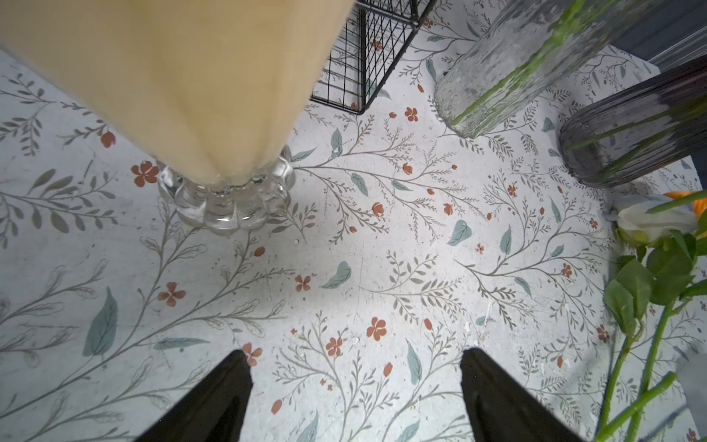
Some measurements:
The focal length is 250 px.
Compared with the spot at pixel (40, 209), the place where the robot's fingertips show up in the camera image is lower.
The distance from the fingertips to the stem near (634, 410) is 0.325 m.
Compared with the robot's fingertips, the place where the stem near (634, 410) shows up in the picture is lower.
